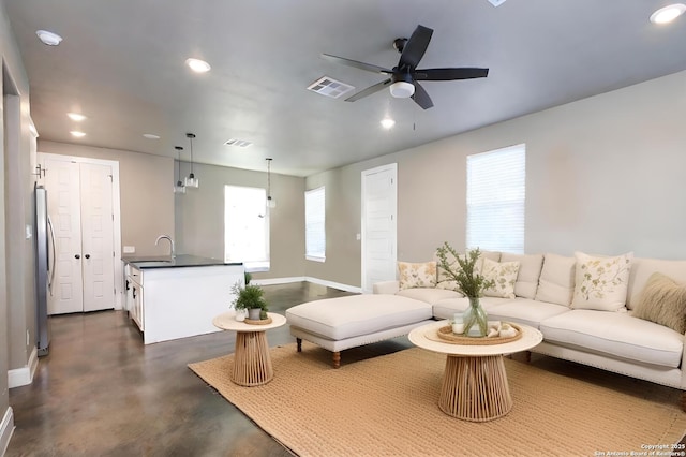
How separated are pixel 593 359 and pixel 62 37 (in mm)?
4625

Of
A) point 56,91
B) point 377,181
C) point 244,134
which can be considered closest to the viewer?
point 56,91

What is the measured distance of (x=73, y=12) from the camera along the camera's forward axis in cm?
228

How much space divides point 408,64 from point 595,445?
2.53 metres

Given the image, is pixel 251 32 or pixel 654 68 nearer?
pixel 251 32

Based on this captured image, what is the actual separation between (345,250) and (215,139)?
3366 mm

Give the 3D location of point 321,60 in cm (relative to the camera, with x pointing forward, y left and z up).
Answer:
(293, 18, 140)

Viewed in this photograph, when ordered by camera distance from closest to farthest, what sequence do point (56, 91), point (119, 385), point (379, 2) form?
1. point (379, 2)
2. point (119, 385)
3. point (56, 91)

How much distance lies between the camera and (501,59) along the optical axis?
9.62ft

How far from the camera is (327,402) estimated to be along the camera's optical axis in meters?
2.46

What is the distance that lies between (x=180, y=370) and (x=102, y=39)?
271 centimetres

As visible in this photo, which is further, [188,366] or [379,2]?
[188,366]

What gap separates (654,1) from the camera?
224 centimetres

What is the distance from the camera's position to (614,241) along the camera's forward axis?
364cm

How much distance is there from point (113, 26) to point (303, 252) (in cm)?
662

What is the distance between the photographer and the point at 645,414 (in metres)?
2.27

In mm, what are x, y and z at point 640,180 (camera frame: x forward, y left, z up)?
(3471, -2941, 472)

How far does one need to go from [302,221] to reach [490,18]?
6.74 metres

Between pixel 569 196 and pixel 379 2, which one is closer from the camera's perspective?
pixel 379 2

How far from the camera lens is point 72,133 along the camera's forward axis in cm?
493

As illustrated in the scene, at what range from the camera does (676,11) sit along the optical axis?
7.64ft

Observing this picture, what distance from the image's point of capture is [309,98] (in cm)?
371

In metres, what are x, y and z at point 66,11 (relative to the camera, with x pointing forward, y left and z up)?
(2.27, 1.79, 1.41)
